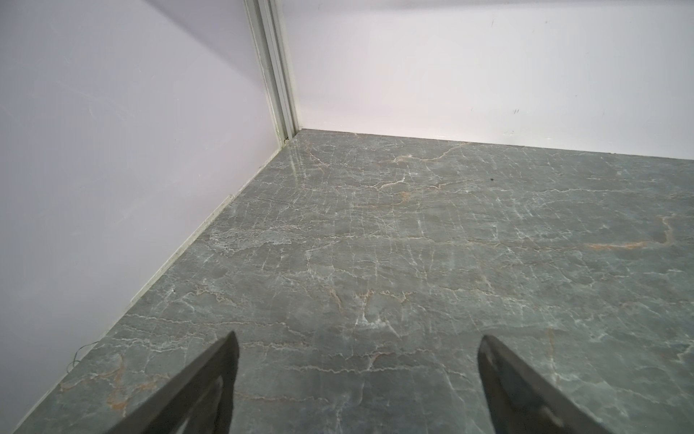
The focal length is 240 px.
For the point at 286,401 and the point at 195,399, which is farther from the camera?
the point at 286,401

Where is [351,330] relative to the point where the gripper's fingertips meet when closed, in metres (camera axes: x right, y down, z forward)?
(0.001, 0.036, 0.100)

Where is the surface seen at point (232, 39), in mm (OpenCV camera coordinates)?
(-166, -226, 339)

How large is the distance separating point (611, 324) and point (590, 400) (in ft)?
0.211

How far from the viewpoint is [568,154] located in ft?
1.175

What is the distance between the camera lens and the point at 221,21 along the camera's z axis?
31.9 centimetres

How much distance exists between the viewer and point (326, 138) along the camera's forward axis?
433mm

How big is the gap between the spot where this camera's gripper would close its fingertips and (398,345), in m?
0.106

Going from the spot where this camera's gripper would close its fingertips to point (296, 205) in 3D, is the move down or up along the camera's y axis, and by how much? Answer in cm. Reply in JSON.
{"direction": "up", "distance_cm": 6.0}

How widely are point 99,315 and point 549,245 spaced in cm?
42.4

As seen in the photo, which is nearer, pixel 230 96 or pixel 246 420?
pixel 246 420

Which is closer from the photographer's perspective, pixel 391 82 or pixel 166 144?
pixel 166 144

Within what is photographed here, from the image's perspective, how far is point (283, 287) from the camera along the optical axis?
0.739 feet

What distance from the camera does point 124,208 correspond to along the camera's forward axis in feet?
0.762

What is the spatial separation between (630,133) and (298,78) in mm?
504

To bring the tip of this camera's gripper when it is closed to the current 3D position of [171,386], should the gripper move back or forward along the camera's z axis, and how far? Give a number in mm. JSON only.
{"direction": "back", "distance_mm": 32}

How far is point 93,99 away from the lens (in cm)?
20.7

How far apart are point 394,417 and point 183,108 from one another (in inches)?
13.59

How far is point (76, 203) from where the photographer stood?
0.201 meters

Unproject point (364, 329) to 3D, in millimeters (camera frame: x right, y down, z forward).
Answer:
(10, 86, 194)

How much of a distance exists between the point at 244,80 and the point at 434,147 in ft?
1.002

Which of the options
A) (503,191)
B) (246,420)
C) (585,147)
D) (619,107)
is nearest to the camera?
(246,420)

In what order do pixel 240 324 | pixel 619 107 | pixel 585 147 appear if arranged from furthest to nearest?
pixel 585 147 > pixel 619 107 > pixel 240 324

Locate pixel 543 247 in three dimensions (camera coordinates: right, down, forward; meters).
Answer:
(0.189, 0.031, 0.241)

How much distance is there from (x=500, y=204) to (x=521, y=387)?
0.261 metres

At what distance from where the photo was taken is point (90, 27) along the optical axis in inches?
7.97

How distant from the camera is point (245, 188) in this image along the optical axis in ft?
1.136
